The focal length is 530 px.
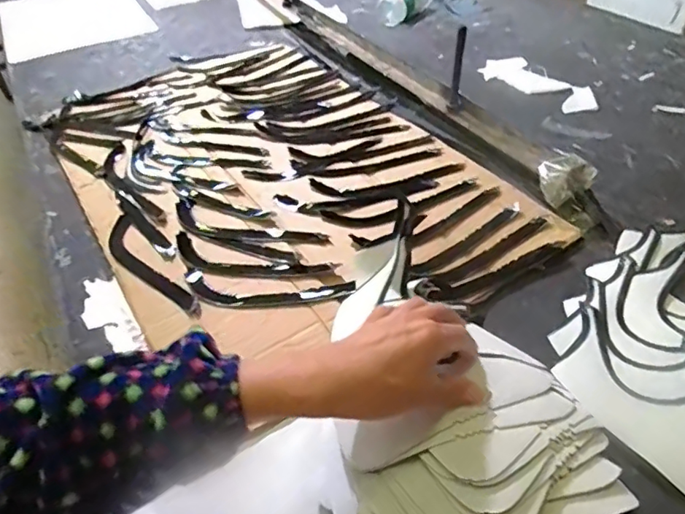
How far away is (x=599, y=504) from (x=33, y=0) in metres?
2.007

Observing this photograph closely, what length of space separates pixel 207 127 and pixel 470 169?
43.9cm

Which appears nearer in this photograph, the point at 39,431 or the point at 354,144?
the point at 39,431

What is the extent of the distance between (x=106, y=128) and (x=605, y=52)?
98.8 cm

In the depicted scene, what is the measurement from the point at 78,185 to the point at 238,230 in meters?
0.297

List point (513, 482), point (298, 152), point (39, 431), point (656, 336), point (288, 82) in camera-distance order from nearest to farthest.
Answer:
point (39, 431), point (513, 482), point (656, 336), point (298, 152), point (288, 82)

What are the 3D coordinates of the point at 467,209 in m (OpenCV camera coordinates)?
(0.162, -0.062, 0.679)

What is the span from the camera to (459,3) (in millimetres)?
1353

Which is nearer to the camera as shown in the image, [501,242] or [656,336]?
[656,336]

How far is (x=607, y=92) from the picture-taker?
3.093 feet

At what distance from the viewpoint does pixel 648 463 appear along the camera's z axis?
42.1cm

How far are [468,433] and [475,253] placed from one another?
301 mm

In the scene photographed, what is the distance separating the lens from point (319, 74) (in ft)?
3.378

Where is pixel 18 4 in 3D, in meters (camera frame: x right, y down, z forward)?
(-0.991, -0.772, 1.684)

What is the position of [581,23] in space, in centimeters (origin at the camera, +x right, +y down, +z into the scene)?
(55.3, -53.8, 121.2)

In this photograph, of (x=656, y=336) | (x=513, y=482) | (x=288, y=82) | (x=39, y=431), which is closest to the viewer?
(x=39, y=431)

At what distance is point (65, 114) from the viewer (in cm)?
97.8

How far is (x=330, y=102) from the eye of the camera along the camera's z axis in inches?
36.92

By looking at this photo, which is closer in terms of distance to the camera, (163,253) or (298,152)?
(163,253)

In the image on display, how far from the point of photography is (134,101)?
0.985 metres

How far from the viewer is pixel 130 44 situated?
1.268 m

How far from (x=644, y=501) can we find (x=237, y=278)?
449 millimetres

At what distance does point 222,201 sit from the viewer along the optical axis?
0.714 m
